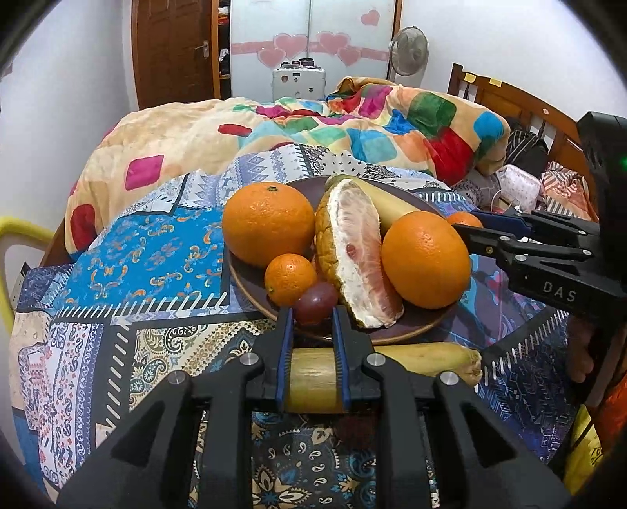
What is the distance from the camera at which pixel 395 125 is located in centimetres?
63.8

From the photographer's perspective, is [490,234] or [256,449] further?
[490,234]

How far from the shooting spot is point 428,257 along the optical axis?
4.65 inches

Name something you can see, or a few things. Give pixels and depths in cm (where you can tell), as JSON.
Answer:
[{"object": "brown plate", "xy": [250, 284], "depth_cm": 15.5}, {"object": "dark red grape", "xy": [315, 304], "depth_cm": 12.0}, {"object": "small mandarin", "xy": [290, 278], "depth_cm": 13.2}, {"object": "banana", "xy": [391, 203], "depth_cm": 19.2}, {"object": "wooden headboard", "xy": [520, 101]}]

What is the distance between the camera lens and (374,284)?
0.137 metres

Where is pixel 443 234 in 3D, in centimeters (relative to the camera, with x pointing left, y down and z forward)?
(-7.4, -1.0, 12.3)

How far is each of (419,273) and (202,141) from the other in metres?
0.495

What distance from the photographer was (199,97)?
6.077 ft

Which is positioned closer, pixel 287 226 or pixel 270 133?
pixel 287 226

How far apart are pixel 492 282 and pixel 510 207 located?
57.0 cm

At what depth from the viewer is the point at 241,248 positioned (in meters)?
0.150

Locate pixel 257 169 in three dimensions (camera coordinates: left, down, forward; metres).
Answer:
(0.096, -0.139, 0.380)

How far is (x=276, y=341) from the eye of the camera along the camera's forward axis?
8.8 cm

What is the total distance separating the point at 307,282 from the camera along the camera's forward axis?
0.133m

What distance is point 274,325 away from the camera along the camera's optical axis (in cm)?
15.2

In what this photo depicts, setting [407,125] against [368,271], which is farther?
[407,125]

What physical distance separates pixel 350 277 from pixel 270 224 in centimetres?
5.8

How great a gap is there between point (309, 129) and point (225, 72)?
5.154 feet
